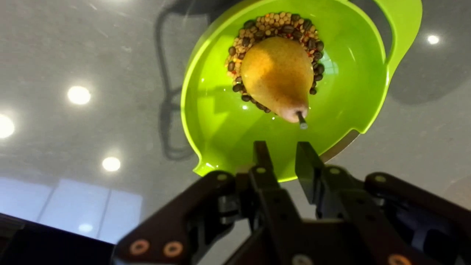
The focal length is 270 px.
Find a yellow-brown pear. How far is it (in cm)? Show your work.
Position in the image: (277, 73)
Edges: (241, 72), (312, 84)
Apparent size = sqrt((312 - 241)^2 + (84 - 72)^2) = 72 px
Physical size ≈ 6.8 cm
Depth = focal length * physical size / apparent size = 270 * 6.8 / 72 = 25.5 cm
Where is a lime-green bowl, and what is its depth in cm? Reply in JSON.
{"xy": [226, 123], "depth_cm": 31.3}
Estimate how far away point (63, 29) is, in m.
0.255
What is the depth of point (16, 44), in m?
0.256
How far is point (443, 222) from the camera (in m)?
0.096
